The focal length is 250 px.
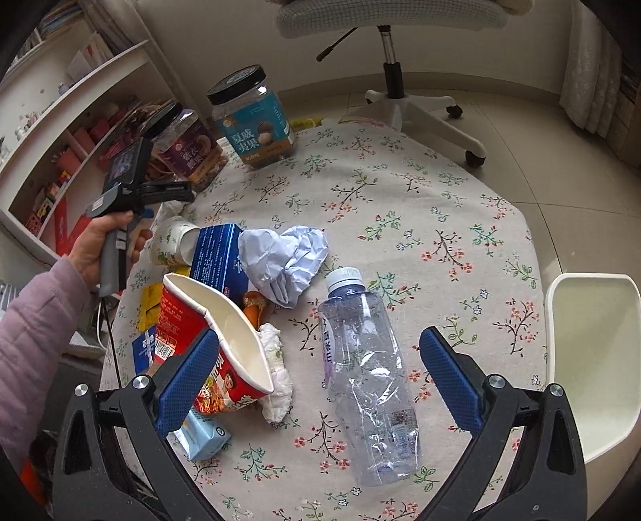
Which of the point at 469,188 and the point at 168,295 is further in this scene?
the point at 469,188

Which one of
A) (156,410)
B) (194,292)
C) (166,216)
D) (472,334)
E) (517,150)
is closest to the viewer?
(156,410)

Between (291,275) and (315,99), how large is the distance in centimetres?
117.7

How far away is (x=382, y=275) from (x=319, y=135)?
11.07 inches

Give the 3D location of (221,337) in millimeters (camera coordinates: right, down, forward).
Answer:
(-79, 60, 179)

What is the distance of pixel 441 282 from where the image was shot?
222 mm

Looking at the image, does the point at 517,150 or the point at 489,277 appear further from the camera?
the point at 517,150

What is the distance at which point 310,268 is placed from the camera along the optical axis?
0.255 meters

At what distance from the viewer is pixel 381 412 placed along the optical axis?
179 millimetres

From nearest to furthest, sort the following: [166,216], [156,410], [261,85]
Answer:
[156,410], [261,85], [166,216]

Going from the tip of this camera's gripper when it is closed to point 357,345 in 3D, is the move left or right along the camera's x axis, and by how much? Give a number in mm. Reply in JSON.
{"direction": "right", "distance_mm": 27}

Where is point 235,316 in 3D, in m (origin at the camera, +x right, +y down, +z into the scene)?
(-0.077, 0.049, 0.211)

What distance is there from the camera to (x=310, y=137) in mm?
394

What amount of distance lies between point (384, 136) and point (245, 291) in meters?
0.321

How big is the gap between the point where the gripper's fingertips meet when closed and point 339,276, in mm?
84

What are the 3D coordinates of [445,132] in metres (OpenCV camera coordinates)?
(0.355, -0.370, 0.569)

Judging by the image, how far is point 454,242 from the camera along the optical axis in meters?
0.237

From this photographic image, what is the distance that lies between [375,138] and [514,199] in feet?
1.579

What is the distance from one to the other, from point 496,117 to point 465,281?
0.978 meters

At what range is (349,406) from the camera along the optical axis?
0.612 ft

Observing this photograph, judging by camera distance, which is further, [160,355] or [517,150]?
[517,150]

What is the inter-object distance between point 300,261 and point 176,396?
198mm

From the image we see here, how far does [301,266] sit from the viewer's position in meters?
0.258

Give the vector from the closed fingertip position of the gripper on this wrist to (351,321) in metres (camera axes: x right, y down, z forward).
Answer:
(0.023, 0.010, 0.059)

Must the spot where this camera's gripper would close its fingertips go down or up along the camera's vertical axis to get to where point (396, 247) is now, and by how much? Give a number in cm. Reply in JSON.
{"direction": "up", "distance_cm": 5.2}

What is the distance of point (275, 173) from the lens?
366mm

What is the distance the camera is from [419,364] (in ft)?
0.631
